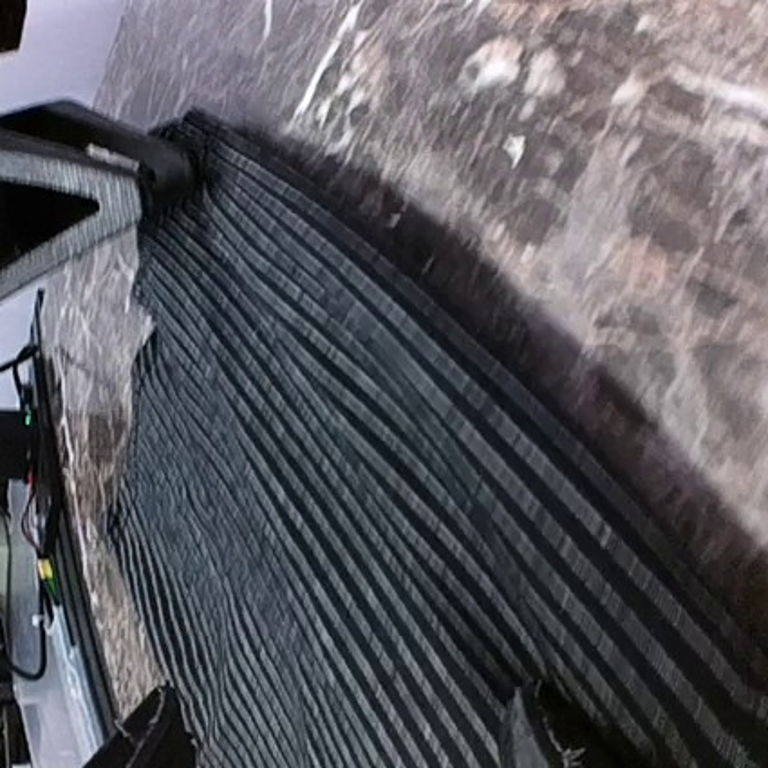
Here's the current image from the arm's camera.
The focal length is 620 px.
Prompt: Before approaching the flat cloth at column 378, row 543, how far must I move horizontally and vertically to be lined up (inches)? Answer in a sentence.
Response: Lining up the fingers on the flat cloth at column 378, row 543 means moving them 0.2 inches to the right and 0.6 inches up.

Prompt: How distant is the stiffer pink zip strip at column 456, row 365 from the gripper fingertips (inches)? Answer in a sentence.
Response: No stiffer pink zip strip in view, so I can't say.

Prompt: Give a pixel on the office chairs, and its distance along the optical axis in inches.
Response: I don't see the office chairs anywhere in the frame.

